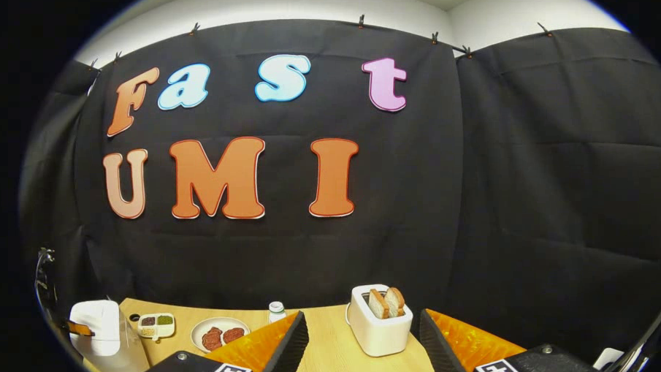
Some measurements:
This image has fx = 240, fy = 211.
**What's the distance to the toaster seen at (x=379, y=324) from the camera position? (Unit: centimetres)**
Approximately 43.0 cm

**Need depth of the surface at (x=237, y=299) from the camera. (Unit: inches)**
Approximately 30.0 in

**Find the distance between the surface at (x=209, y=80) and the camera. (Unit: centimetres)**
Approximately 67.5 cm

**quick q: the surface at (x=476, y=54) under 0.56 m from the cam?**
No

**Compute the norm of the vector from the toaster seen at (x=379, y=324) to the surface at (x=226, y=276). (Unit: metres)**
Approximately 0.596 m

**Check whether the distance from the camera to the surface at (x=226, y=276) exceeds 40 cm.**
Yes

